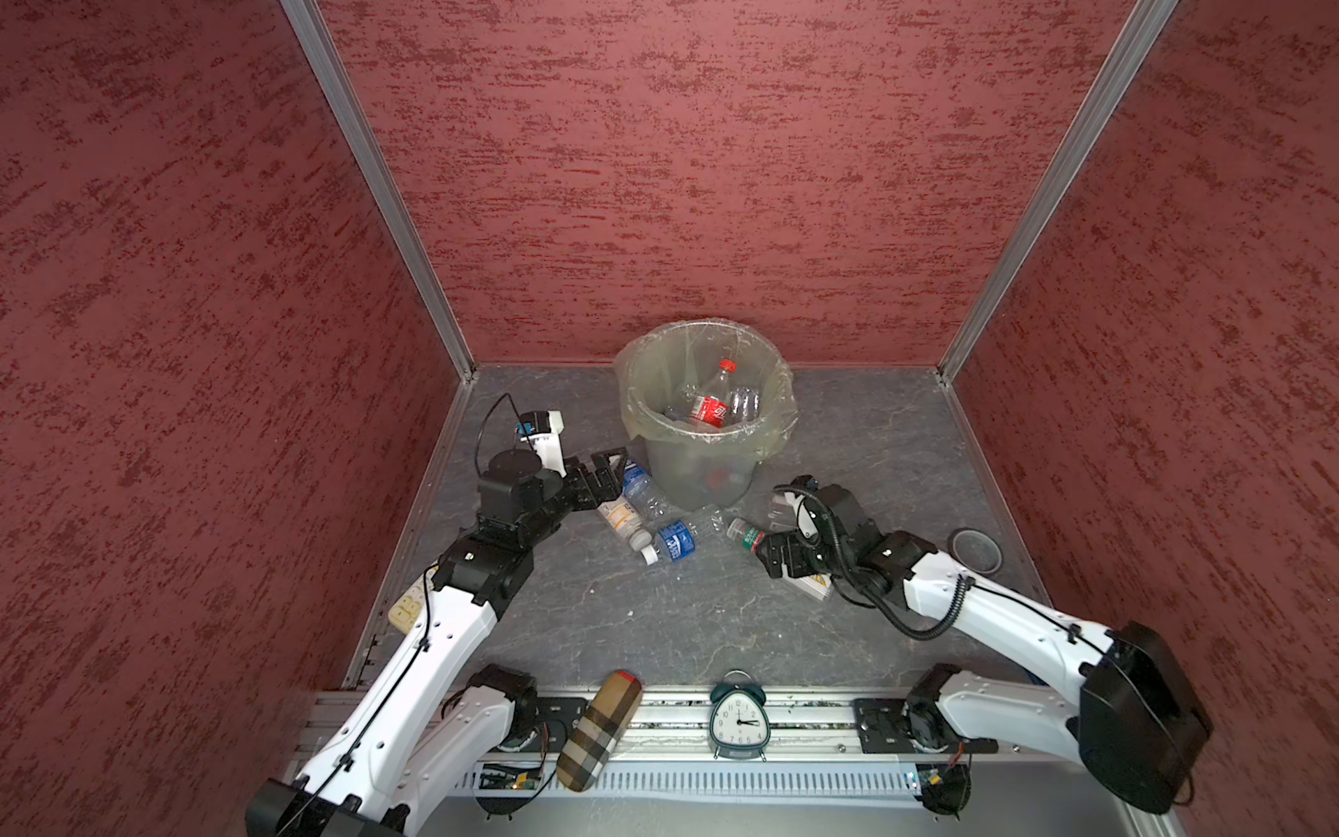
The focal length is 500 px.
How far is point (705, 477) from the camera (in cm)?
94.5
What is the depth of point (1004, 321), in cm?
106.6
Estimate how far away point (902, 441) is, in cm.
110.8
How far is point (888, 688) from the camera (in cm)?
80.5
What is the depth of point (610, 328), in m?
1.188
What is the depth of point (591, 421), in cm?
114.1
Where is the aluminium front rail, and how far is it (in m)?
(659, 724), 0.770 m
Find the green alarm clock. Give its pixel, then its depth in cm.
(739, 722), 72.8 cm
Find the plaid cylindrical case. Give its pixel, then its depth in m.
(591, 741), 0.711 m
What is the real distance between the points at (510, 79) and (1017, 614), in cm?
97.8
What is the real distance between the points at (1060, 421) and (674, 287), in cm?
77.4
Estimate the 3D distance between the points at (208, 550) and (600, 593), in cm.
53.1
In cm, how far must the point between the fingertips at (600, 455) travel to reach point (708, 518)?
26.4
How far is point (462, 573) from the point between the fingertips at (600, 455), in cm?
27.8
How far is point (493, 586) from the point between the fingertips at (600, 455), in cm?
28.1
